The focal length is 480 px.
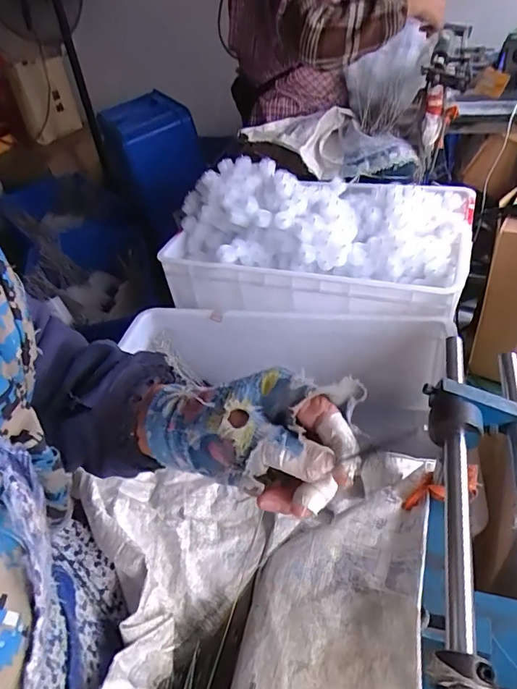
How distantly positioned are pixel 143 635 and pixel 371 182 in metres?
1.105

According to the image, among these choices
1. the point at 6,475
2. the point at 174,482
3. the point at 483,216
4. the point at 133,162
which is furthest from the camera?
the point at 133,162

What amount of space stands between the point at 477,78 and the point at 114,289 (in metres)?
1.279

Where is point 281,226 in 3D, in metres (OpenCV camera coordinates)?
(0.047, -0.240, 0.990)

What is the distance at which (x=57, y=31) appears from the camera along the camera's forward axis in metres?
2.255

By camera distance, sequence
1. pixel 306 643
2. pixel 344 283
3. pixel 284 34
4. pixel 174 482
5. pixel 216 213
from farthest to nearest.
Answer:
pixel 284 34, pixel 216 213, pixel 344 283, pixel 174 482, pixel 306 643

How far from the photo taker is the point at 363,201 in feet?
3.485

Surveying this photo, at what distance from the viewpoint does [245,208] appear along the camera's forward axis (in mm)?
1019

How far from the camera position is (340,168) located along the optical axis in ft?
4.165

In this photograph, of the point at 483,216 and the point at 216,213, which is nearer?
the point at 216,213

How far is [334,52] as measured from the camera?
3.492 ft

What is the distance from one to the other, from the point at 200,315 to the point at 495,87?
0.820m

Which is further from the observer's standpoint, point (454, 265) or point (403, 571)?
point (454, 265)

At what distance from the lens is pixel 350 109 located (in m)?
1.311

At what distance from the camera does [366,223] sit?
1028 mm

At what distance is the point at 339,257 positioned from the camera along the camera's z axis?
95.7 cm

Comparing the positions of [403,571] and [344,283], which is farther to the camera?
[344,283]

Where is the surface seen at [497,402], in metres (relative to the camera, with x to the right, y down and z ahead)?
(0.191, 0.047, 0.388)

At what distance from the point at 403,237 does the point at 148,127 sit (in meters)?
1.091

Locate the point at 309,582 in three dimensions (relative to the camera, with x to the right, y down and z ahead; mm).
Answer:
(43, 199, 406)

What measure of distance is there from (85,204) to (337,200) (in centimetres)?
142.0

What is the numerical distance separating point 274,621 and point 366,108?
1.258 metres

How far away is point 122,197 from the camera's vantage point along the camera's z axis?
6.198 feet
